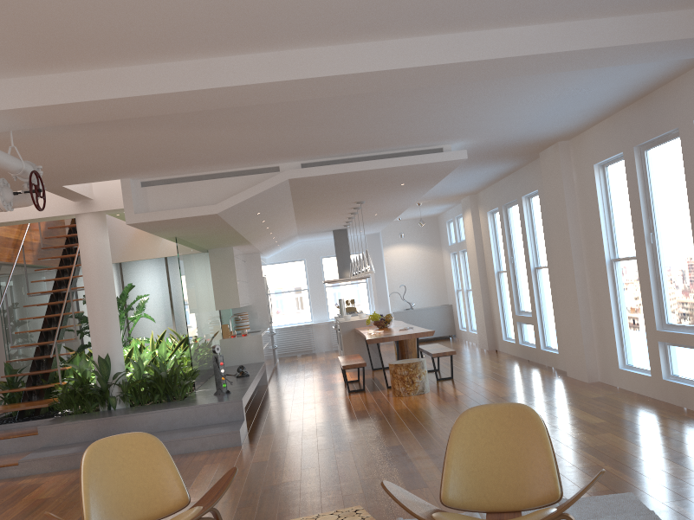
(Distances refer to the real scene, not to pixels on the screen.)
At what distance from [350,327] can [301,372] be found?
59.7 inches

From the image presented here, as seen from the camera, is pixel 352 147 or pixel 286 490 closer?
pixel 286 490

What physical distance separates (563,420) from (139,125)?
4246 millimetres

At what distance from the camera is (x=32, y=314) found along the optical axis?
11088 mm

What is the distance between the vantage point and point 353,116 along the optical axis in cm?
600

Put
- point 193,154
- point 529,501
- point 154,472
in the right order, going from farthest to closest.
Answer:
point 193,154 > point 154,472 > point 529,501

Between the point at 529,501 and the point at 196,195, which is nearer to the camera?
the point at 529,501

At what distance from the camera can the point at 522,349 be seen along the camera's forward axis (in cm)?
1147

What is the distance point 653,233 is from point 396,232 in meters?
10.4

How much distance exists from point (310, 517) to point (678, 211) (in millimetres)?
4721

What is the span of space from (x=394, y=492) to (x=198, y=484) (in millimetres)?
3182

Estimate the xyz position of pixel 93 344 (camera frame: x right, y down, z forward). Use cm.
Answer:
(-283, 95, 861)

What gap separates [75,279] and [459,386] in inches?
220

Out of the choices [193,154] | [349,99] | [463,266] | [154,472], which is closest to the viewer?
[154,472]

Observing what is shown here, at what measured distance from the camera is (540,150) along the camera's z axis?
906 centimetres

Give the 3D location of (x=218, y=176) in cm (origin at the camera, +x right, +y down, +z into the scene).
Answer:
(-128, -83, 775)

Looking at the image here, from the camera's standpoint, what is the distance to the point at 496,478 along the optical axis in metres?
3.54

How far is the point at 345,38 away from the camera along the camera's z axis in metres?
4.40

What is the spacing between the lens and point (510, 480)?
3508 mm

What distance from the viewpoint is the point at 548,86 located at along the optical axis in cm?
581

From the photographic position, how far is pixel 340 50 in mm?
4510

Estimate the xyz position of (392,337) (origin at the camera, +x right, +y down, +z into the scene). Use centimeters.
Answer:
(57, 99, 973)

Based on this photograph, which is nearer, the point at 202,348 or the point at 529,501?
the point at 529,501
